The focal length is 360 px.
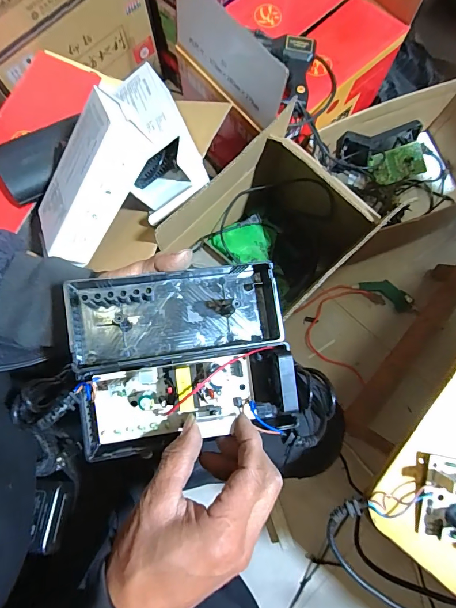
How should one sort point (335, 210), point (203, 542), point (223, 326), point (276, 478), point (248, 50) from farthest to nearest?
1. point (335, 210)
2. point (248, 50)
3. point (223, 326)
4. point (276, 478)
5. point (203, 542)

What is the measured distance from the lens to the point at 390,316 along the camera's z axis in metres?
0.890

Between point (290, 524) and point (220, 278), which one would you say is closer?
point (220, 278)

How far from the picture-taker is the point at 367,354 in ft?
2.864

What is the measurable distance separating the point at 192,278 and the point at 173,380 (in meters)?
0.098

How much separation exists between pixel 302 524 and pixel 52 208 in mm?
785

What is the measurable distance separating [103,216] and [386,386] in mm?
630

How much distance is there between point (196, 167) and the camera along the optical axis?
22.74 inches

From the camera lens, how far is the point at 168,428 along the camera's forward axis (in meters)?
0.313

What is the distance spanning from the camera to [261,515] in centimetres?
25.0

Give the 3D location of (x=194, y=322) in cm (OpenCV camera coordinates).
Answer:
(-3.1, 1.7, 33.2)

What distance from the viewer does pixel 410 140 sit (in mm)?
902

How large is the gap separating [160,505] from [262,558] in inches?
27.24

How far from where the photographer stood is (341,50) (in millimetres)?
728

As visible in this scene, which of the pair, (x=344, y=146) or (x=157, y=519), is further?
(x=344, y=146)

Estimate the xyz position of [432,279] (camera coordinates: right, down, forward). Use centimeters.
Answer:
(51.2, -6.1, 90.8)

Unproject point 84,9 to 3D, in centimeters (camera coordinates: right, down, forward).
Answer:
(-28.7, -58.9, 72.6)

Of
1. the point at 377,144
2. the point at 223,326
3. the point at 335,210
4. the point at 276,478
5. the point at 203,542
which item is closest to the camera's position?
the point at 203,542

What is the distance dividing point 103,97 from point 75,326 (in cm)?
36.5

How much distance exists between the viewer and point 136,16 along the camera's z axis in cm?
81.8

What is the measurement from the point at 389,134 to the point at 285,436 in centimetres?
84.6

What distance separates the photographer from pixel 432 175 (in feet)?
2.940

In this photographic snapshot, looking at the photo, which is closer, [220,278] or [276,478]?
[276,478]
